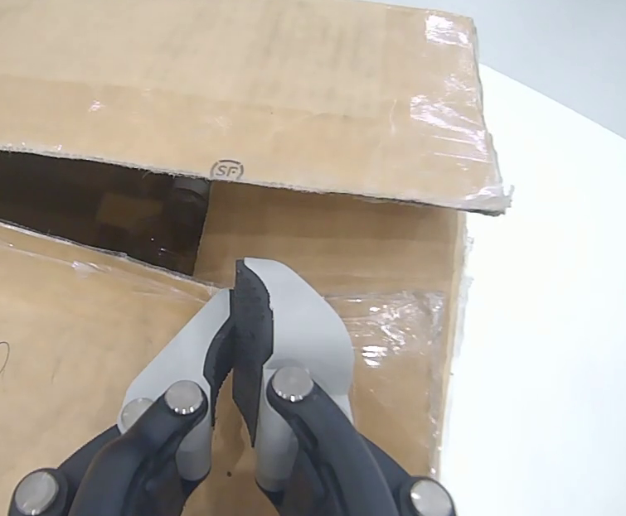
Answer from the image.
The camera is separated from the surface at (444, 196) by 4.7 in.
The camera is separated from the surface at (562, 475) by 10.8 in.
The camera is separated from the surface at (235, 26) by 6.4 in.
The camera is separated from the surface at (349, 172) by 4.9 in.
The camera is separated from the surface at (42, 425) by 4.5 in.
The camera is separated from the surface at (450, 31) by 6.8 in.
